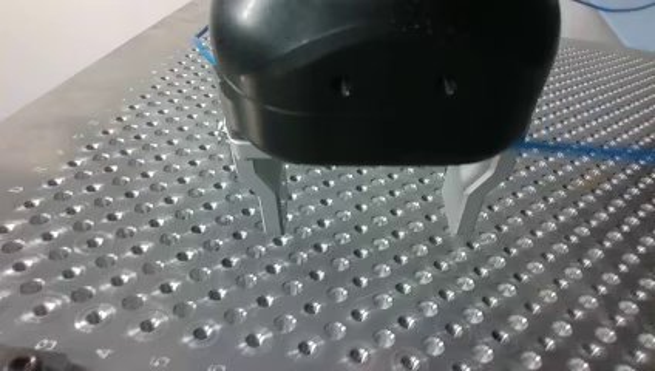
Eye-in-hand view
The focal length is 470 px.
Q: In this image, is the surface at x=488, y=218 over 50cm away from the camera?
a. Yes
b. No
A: b.
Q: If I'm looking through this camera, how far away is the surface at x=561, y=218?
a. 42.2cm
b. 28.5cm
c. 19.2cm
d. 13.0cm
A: b.
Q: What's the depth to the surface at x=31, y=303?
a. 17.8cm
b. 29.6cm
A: a.
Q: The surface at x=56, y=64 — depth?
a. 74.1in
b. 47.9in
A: b.
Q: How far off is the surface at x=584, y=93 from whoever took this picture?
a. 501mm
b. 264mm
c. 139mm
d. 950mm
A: a.
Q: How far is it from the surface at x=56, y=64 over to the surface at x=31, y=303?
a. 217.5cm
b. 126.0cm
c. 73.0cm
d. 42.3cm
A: b.
